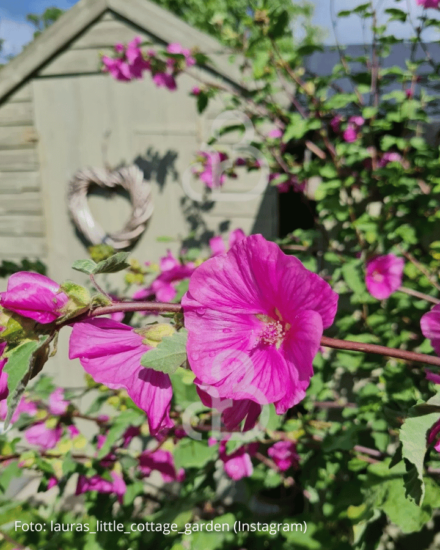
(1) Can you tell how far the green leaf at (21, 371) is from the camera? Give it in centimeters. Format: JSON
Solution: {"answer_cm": 20.1}
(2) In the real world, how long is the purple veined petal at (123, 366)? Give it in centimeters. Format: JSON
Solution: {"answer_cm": 6.3}
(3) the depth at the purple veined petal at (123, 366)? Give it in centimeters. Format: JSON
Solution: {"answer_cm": 23.9}
